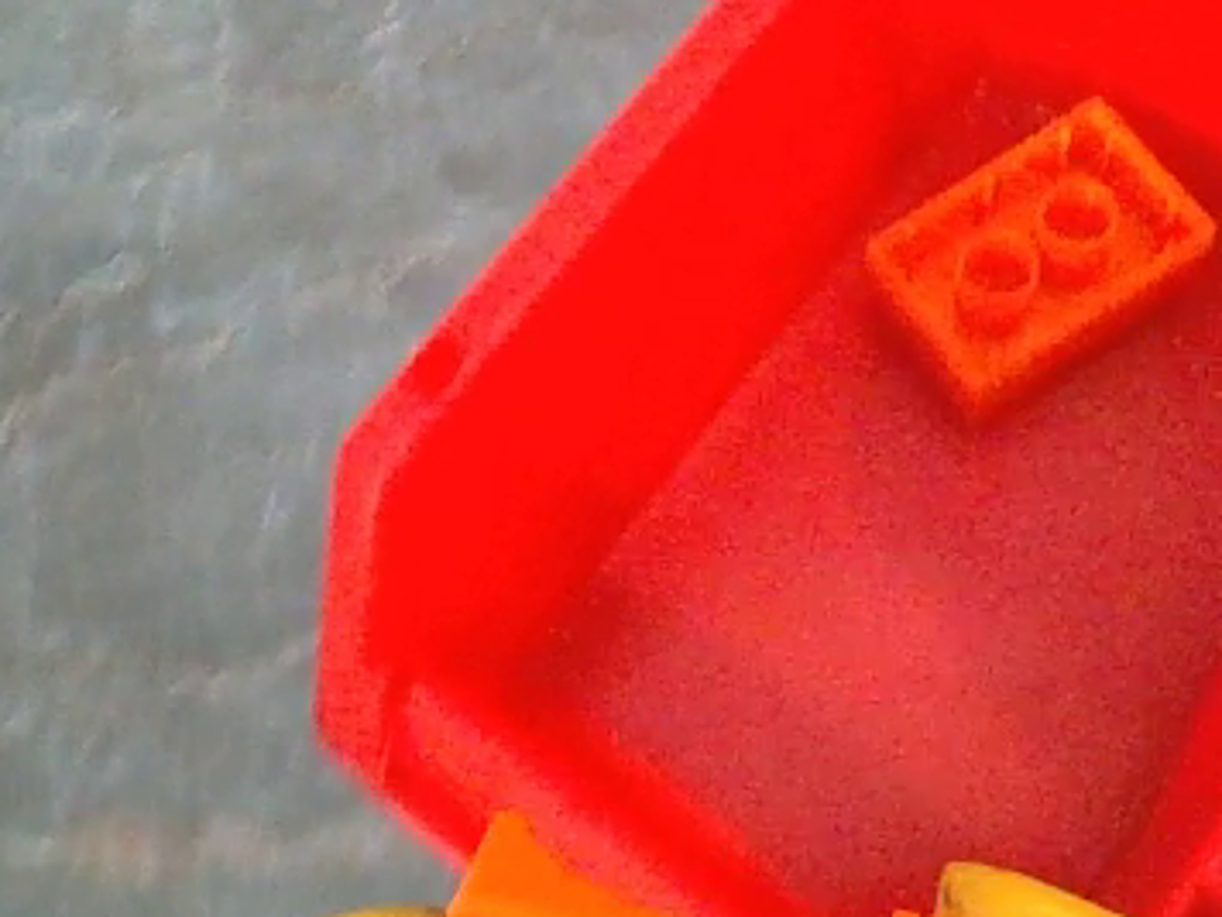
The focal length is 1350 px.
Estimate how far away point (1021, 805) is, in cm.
21.7
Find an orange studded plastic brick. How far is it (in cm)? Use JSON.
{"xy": [1052, 245], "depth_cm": 22.0}
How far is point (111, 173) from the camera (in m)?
0.295
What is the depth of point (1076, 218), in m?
0.226
